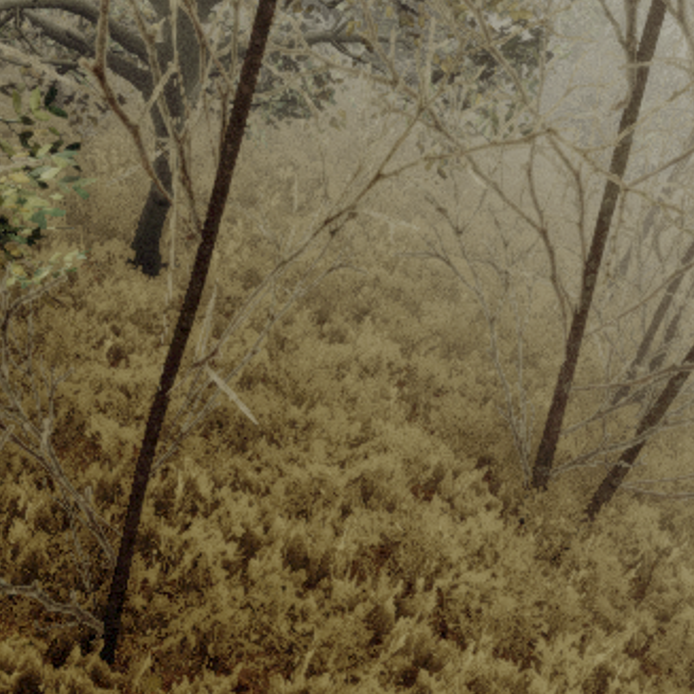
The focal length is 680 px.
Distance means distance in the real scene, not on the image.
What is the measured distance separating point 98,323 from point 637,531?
5680mm

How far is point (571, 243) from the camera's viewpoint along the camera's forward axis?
14557 mm

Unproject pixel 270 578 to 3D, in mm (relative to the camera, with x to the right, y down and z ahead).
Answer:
(-483, 1544, 4658)

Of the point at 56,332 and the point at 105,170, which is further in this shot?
the point at 105,170

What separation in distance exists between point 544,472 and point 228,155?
4.27 meters

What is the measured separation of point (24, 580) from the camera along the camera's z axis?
4657 mm

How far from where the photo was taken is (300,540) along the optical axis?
5203 mm

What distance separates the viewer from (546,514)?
617cm

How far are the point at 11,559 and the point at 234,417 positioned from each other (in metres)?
2.02

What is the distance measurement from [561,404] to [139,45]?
5385 millimetres

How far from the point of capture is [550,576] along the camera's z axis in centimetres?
532

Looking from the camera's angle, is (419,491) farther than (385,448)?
No

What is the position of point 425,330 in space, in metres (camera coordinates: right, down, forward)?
(0.99, -0.21, 8.25)

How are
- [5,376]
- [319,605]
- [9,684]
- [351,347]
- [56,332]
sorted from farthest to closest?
[351,347], [56,332], [319,605], [9,684], [5,376]

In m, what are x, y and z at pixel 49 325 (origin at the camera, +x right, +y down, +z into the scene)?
(-2.56, -0.19, 6.33)

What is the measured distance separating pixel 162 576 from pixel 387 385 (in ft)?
10.7

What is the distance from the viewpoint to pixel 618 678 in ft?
16.2

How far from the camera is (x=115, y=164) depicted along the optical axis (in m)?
9.53

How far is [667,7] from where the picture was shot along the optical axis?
12.5 ft

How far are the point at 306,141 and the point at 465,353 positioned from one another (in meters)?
8.15

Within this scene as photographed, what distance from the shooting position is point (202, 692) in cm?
406

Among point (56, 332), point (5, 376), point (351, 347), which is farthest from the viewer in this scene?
point (351, 347)

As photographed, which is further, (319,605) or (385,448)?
(385,448)
